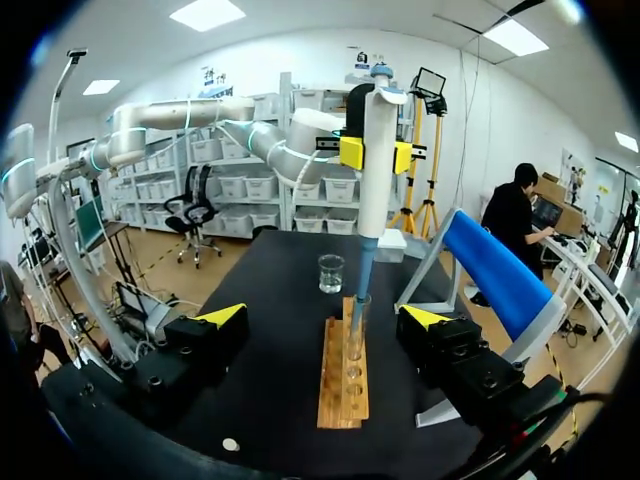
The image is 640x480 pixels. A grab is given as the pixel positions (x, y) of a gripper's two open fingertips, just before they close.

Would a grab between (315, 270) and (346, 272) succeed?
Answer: Yes

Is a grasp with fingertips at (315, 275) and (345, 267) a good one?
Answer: Yes

